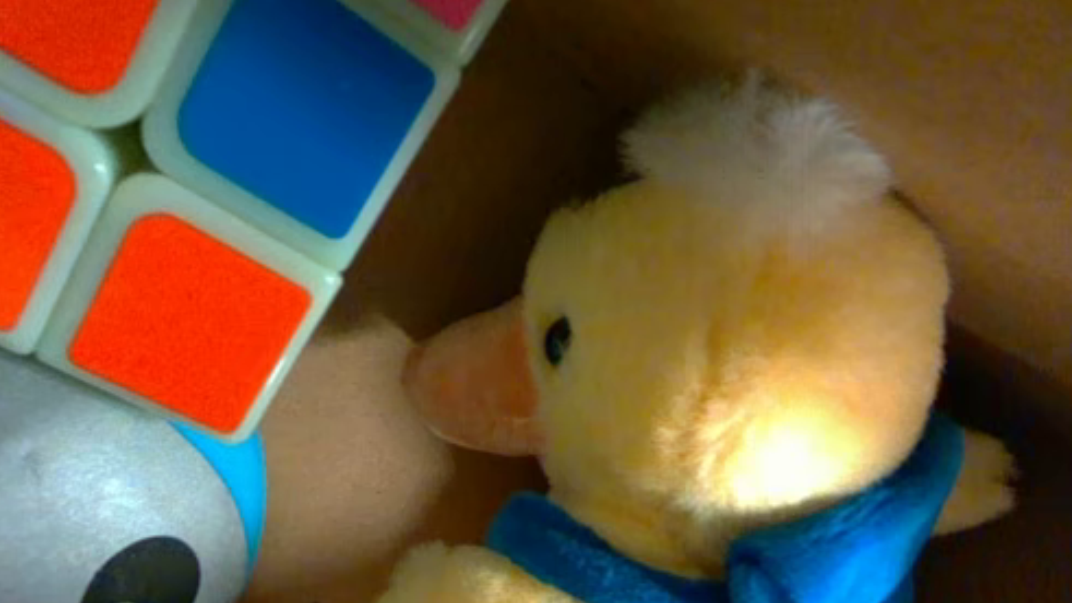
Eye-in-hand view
How far is the cube at 195,300 from me, looking through this camera? Answer in a sentence.
=> The z-distance from the camera to the cube at 195,300 is 2.3 inches.
Tell me the width of the cube at 195,300 in the real world. Answer in a sentence.
=> A grasp on the cube at 195,300 requires a jaw opening of about 0.7 inches.
